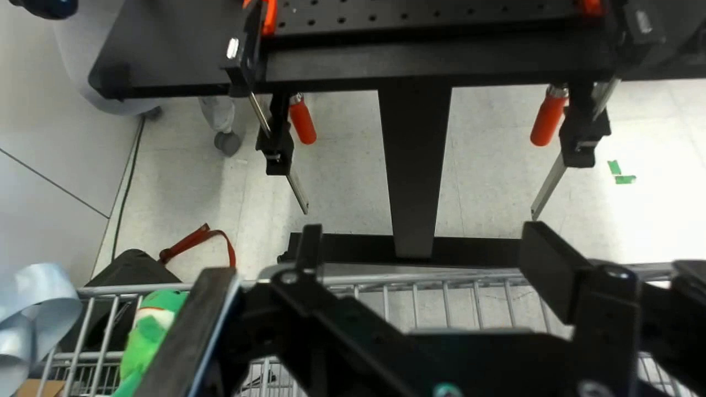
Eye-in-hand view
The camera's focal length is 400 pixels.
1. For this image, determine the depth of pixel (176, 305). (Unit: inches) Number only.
10.8
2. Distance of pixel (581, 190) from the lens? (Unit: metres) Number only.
0.964
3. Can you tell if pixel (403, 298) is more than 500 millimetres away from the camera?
yes
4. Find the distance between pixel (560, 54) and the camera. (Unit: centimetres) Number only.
27.1
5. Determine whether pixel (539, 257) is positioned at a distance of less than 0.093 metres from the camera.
no
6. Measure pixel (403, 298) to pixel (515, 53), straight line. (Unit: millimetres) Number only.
750
